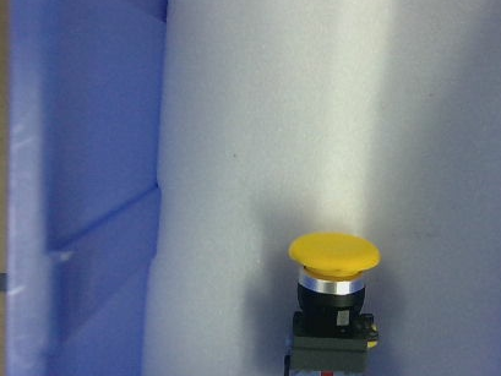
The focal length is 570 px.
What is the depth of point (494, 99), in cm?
25.6
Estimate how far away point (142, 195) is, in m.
0.238
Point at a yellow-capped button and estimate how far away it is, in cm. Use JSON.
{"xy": [332, 256], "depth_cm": 24.2}
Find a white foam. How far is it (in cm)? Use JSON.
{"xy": [365, 43], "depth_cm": 25.2}
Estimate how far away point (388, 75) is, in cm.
25.4
